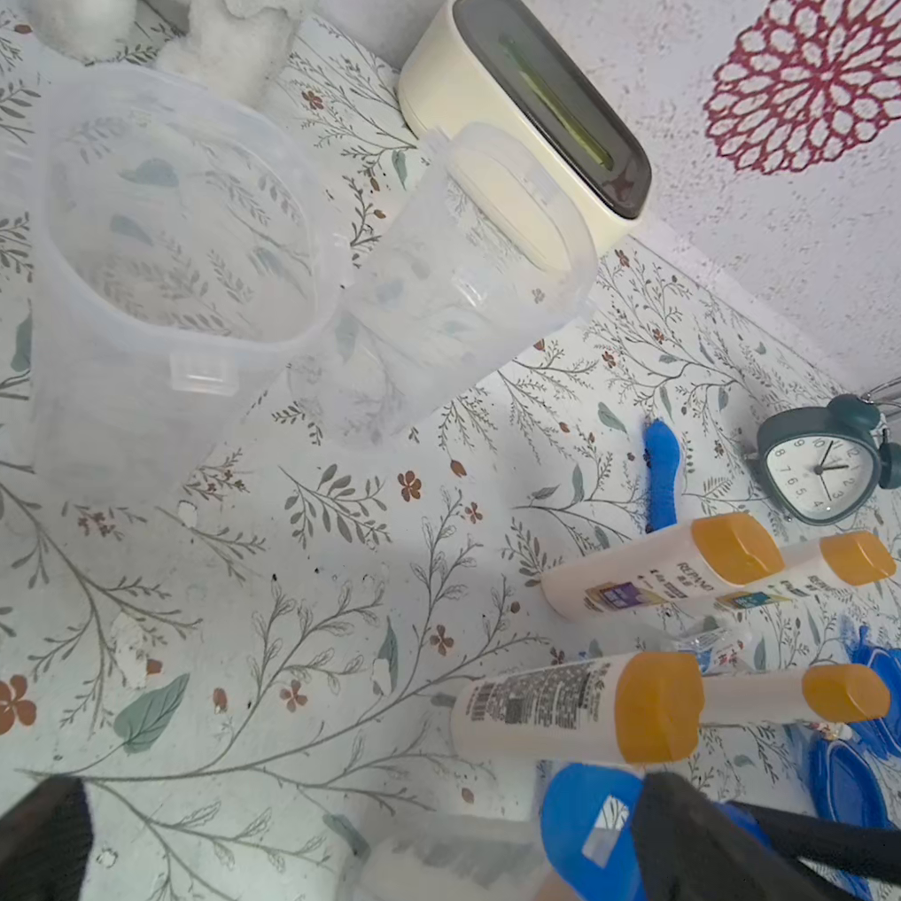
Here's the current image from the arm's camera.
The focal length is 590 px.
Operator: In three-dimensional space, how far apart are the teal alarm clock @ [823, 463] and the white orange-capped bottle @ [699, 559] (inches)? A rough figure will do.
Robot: about 12 in
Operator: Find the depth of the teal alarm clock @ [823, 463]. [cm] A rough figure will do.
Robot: about 50 cm
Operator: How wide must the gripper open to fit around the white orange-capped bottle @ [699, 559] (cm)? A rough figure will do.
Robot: about 3 cm
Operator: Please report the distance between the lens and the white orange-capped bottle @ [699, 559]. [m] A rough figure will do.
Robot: about 0.29 m
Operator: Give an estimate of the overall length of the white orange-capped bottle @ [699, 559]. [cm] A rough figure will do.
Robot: about 12 cm
